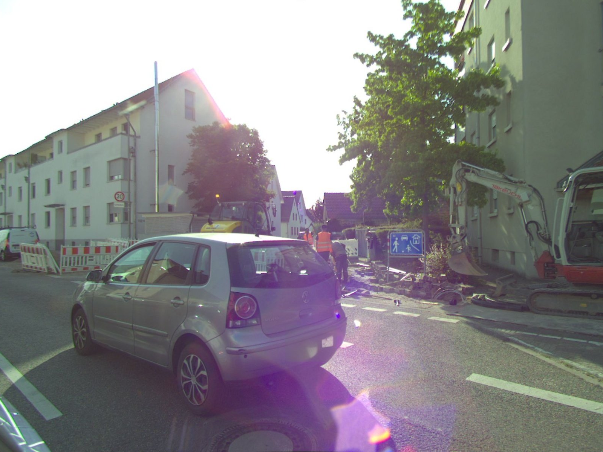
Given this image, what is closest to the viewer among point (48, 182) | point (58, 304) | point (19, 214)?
point (58, 304)

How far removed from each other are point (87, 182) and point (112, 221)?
466cm

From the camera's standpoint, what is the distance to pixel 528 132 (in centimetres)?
1131

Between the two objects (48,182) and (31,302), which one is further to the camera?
(48,182)

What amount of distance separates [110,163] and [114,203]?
2716 mm

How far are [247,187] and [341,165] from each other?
12994mm

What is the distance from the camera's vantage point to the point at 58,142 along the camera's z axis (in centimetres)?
3111

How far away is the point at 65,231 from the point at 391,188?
91.2ft

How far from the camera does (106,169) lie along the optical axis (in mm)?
25433

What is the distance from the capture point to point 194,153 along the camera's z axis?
2835 cm

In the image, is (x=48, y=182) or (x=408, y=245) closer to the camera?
(x=408, y=245)

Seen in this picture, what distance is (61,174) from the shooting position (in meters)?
30.5

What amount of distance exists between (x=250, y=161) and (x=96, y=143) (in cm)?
1267

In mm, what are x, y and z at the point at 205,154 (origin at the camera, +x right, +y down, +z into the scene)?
(-6572, -4739, 25811)

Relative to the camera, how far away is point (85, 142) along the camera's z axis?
3072 cm

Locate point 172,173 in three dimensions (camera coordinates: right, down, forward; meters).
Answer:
(-9.24, -3.63, 27.03)

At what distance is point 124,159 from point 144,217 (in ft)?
16.3

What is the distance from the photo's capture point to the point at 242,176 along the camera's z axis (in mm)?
25075

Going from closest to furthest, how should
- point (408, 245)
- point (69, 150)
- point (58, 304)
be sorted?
point (58, 304), point (408, 245), point (69, 150)

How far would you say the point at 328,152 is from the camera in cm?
1712

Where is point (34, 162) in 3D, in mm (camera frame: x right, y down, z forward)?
(-25147, -5766, 35537)

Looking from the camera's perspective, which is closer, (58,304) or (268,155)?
(58,304)

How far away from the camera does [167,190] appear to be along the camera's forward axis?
26585 mm
